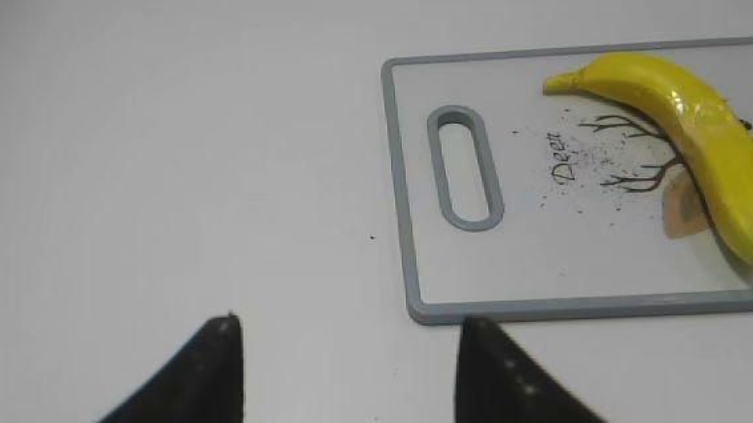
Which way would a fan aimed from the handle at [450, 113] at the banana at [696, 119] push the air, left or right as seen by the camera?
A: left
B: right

B: right

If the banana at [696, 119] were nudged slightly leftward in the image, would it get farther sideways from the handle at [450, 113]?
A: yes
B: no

B: no

